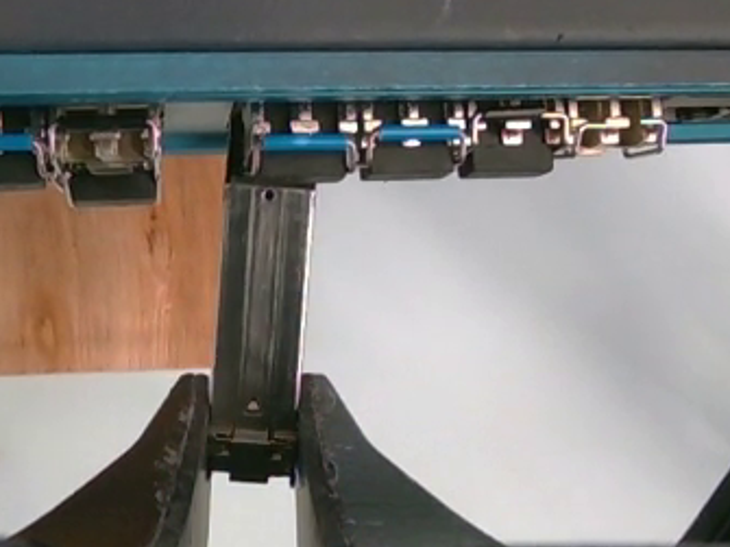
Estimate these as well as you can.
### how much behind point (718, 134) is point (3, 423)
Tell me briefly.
Close to 8.3 inches.

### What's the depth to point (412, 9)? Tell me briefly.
4.2 inches from the camera.

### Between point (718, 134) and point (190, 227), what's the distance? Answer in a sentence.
The distance is about 10.9 inches.

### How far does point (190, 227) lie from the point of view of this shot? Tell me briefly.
Roughly 15.6 inches from the viewpoint.

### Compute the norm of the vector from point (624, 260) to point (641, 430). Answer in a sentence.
I get 3.5 inches.

